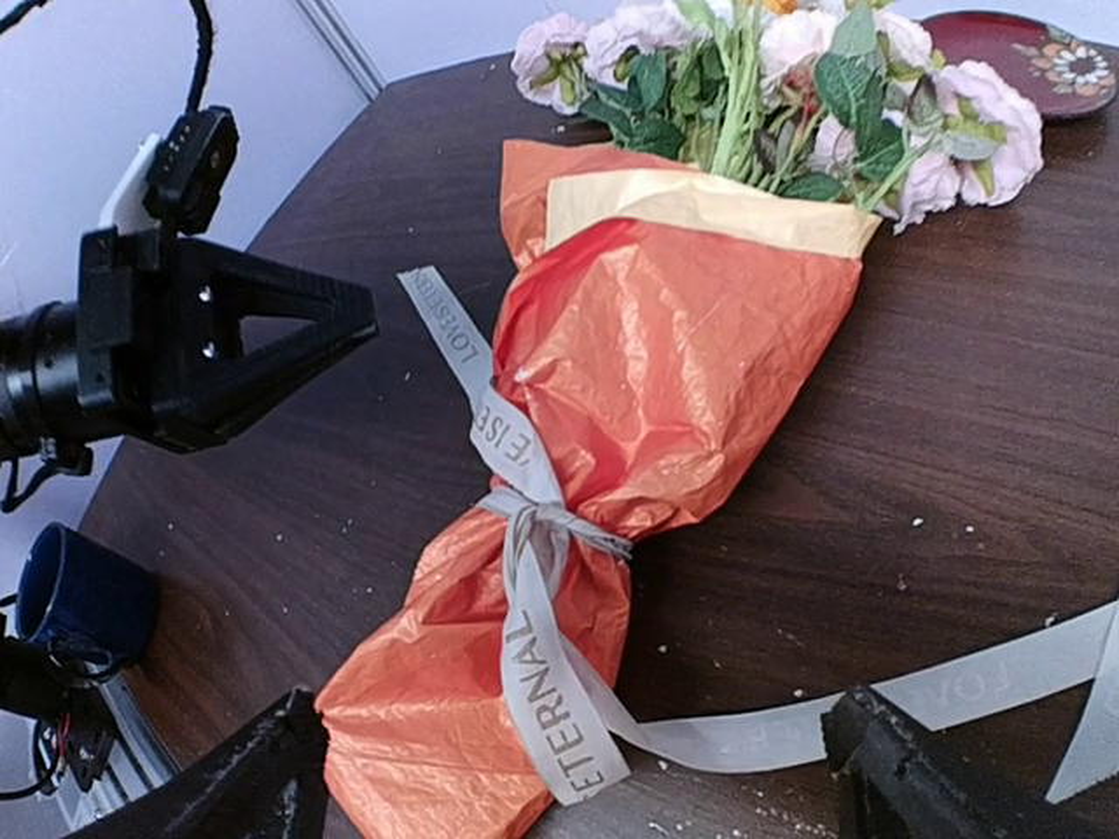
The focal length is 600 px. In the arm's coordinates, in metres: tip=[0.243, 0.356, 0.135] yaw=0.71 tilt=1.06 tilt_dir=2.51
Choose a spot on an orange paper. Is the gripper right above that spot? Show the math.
Orange paper: pixel (658, 345)
Spot straight below the gripper: (710, 745)
Gap right in the image: about 0.009 m, ignoring height (the point only appears left of the landing spot because of the viewpoint)
Gap up in the image: about 0.130 m
Image right, in the arm's axes = (cos(yaw), sin(yaw)) = (cos(0.71), sin(0.71)) = (0.758, 0.652)
Image up, in the arm's axes = (-sin(yaw), cos(yaw)) = (-0.652, 0.758)
Move = gap right * image right + gap up * image up = 0.009 * (0.758, 0.652) + 0.130 * (-0.652, 0.758) = (-0.078, 0.104) m
New position = tip + move = (0.243, 0.356) + (-0.078, 0.104) = (0.165, 0.460) m
Distance to move = sqrt((-0.078)^2 + 0.104^2) = 0.130 m
Lined up (within 0.02 m)? 0.130 >= 0.02, so no
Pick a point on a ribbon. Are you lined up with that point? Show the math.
Ribbon: pixel (565, 712)
Spot straight below the gripper: (710, 745)
Gap right in the image: about -0.033 m
Gap up in the image: about 0.012 m
Image right, in the arm's axes = (cos(yaw), sin(yaw)) = (cos(0.71), sin(0.71)) = (0.758, 0.652)
Image up, in the arm's axes = (-sin(yaw), cos(yaw)) = (-0.652, 0.758)
Move = gap right * image right + gap up * image up = -0.033 * (0.758, 0.652) + 0.012 * (-0.652, 0.758) = (-0.033, -0.012) m
New position = tip + move = (0.243, 0.356) + (-0.033, -0.012) = (0.210, 0.344) m
Distance to move = sqrt((-0.033)^2 + (-0.012)^2) = 0.035 m
Lined up (within 0.02 m)? 0.035 >= 0.02, so no
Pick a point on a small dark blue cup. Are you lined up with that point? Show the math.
Small dark blue cup: pixel (88, 603)
Spot straight below the gripper: (710, 745)
Gap right in the image: about -0.362 m
Gap up in the image: about 0.056 m
Image right, in the arm's axes = (cos(yaw), sin(yaw)) = (cos(0.71), sin(0.71)) = (0.758, 0.652)
Image up, in the arm's axes = (-sin(yaw), cos(yaw)) = (-0.652, 0.758)
Move = gap right * image right + gap up * image up = -0.362 * (0.758, 0.652) + 0.056 * (-0.652, 0.758) = (-0.311, -0.194) m
New position = tip + move = (0.243, 0.356) + (-0.311, -0.194) = (-0.068, 0.162) m
Distance to move = sqrt((-0.311)^2 + (-0.194)^2) = 0.367 m
Lined up (within 0.02 m)? 0.367 >= 0.02, so no
